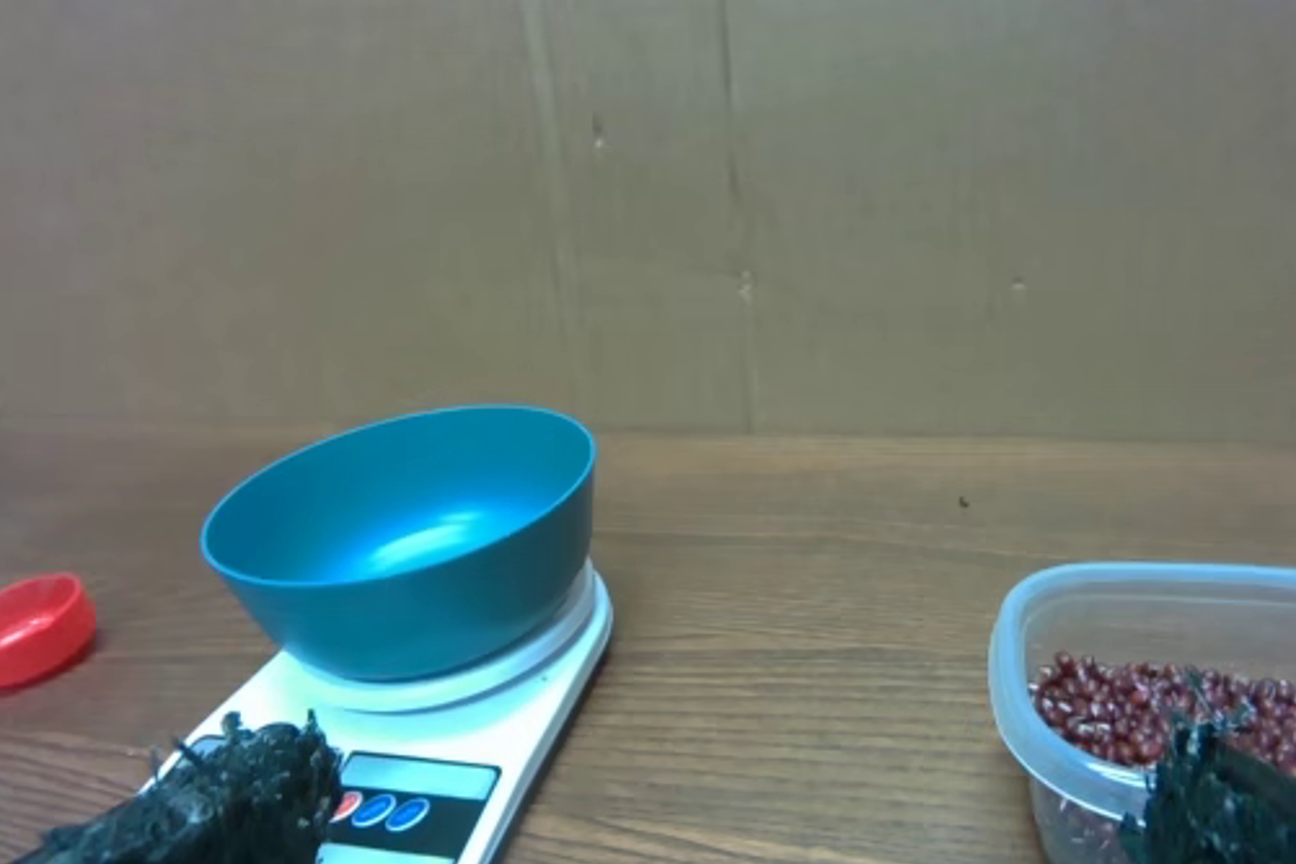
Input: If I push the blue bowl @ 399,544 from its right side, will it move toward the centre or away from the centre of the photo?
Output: Away from the centre.
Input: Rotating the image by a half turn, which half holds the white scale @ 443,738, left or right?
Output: Right.
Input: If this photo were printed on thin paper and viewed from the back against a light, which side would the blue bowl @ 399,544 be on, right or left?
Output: Right.
